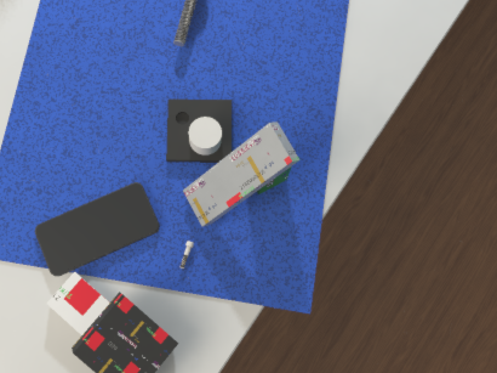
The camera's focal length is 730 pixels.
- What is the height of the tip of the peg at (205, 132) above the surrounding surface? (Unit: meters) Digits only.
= 0.03
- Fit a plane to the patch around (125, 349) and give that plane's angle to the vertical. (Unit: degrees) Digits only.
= 74
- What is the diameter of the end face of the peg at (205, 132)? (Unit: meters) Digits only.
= 0.04
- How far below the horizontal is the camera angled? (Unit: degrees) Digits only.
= 76
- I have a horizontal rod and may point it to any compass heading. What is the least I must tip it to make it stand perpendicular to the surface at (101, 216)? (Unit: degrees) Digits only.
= 90
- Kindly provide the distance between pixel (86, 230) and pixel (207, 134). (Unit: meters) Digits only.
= 0.19
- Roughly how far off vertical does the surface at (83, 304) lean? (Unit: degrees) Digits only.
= 90
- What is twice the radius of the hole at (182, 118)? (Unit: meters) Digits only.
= 0.02
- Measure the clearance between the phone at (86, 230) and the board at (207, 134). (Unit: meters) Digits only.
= 0.04
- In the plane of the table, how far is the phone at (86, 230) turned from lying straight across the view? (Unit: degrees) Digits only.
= 25
